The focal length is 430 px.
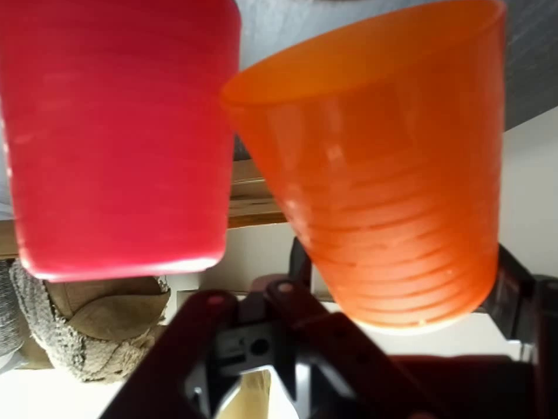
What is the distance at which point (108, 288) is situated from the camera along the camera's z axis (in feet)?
4.020

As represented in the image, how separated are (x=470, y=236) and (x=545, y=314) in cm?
2.5

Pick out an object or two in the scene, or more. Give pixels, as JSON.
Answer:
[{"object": "orange cup", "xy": [385, 175]}]

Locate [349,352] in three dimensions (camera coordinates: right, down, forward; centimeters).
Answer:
(1.4, 2.9, 8.7)

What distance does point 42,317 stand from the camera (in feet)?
4.161

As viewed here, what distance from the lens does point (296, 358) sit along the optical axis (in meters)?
0.107

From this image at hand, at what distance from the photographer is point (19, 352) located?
1.497 m

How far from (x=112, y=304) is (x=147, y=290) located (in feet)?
0.361

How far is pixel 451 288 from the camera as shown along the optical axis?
0.114 metres

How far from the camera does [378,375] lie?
3.07 inches

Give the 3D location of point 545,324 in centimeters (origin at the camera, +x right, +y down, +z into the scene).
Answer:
(6.0, 2.6, 9.2)

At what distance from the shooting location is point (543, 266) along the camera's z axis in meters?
0.495

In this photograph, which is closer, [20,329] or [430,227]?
[430,227]

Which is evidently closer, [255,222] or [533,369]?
[533,369]

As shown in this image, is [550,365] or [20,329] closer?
[550,365]

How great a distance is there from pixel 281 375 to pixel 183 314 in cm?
3.4

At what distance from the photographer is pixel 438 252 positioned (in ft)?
0.347

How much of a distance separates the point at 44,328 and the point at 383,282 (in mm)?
1390
